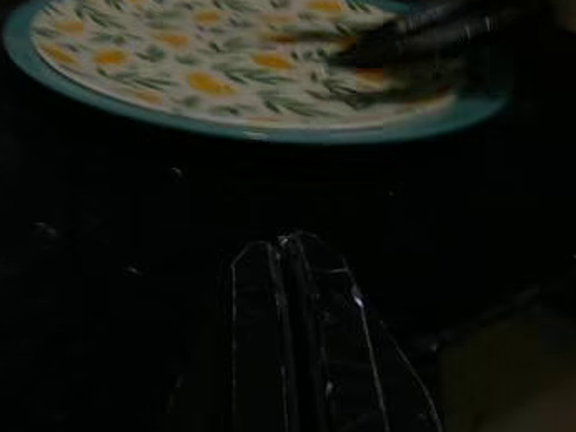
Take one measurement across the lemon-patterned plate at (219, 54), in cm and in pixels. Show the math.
Actual size ≈ 20.5 cm
Edge pixels: (5, 35), (502, 81)
Size in pixels = √((502 − 5)² + (81 − 35)²) = 499 px
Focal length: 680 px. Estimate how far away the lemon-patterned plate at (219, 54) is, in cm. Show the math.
Depth = focal length × actual size ÷ size in pixels = 680 × 20.5 ÷ 499 = 27.9 cm
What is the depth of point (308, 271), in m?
0.087
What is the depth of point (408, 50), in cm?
28.6
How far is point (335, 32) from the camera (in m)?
0.345
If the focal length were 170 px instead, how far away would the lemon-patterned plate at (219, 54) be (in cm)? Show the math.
Depth = focal length × actual size ÷ size in pixels = 170 × 20.5 ÷ 499 = 7.0 cm
